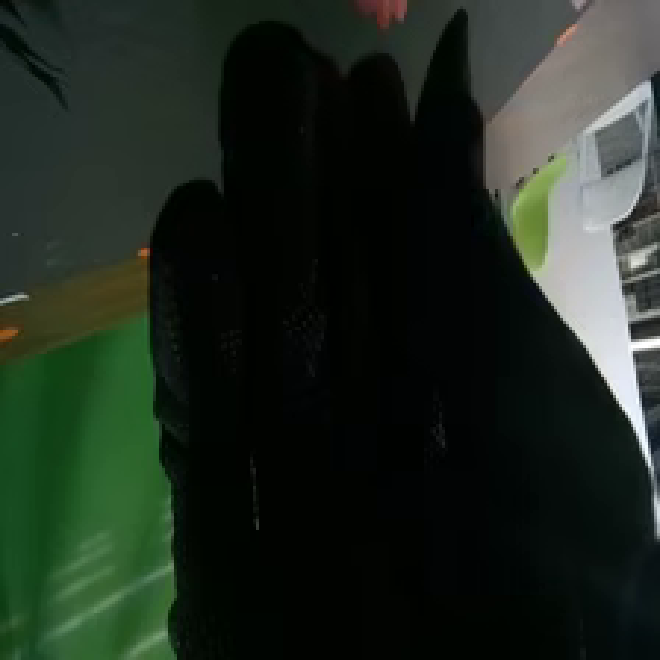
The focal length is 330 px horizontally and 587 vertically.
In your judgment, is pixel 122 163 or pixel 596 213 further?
pixel 596 213

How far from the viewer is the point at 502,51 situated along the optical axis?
229 millimetres

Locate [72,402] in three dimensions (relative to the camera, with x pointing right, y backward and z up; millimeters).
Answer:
(-789, -997, -126)

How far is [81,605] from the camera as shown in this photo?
3.295 feet

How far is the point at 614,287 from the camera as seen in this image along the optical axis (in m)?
2.499

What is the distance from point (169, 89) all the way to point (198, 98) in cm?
1.5

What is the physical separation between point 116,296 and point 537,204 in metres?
2.960

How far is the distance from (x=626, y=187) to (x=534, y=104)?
7.180 ft

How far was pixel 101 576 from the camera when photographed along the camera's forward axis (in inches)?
39.78

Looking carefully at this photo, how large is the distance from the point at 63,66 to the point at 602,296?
10.627 feet

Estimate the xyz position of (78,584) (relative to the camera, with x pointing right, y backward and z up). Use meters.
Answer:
(-0.776, -1.003, -0.440)

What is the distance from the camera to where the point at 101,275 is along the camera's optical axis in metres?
0.264

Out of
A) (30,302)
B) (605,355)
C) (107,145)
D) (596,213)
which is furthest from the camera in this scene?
(605,355)

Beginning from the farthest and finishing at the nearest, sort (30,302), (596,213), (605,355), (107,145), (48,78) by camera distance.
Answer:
(605,355) → (596,213) → (30,302) → (107,145) → (48,78)

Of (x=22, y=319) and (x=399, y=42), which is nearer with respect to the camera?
(x=399, y=42)

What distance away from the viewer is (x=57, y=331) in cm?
31.3

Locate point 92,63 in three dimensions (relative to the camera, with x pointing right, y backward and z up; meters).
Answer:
(-0.096, -0.132, 0.059)

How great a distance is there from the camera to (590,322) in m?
2.590

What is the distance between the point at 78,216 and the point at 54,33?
9.7 centimetres

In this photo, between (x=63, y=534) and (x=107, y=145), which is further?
(x=63, y=534)

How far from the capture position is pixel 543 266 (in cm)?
270.8

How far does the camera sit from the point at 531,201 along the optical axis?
258.9 cm

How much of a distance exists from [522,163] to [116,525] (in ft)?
3.877
